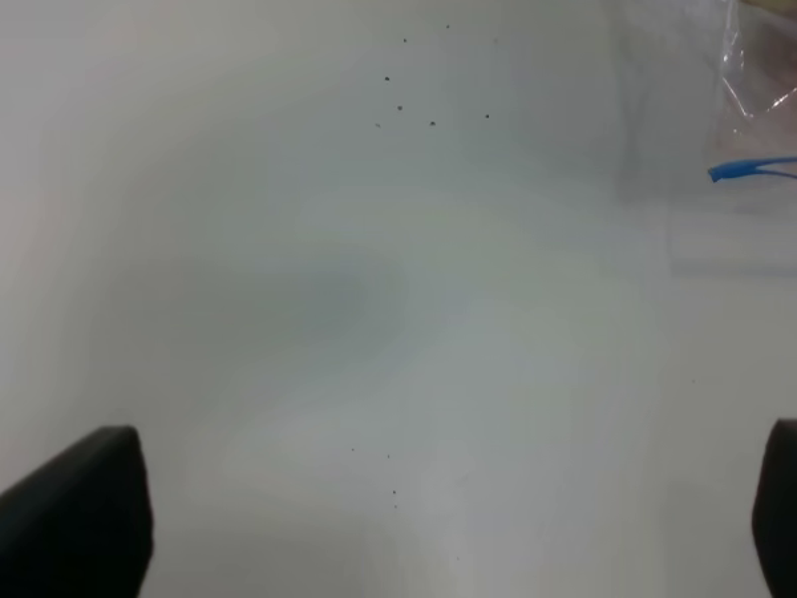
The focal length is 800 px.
teleop check: sideways distance from claw to the blue strip near (745, 166) (mm)? Use a full sentence.
Answer:
The left/right gap between the gripper fingers and the blue strip near (745, 166) measures 181 millimeters right.
Along the approach vector, what's the offset from the TCP to the blue strip near (745, 166) (mm)? Use a full sentence.
Answer:
The axial distance from the jaws to the blue strip near (745, 166) is 359 millimeters.
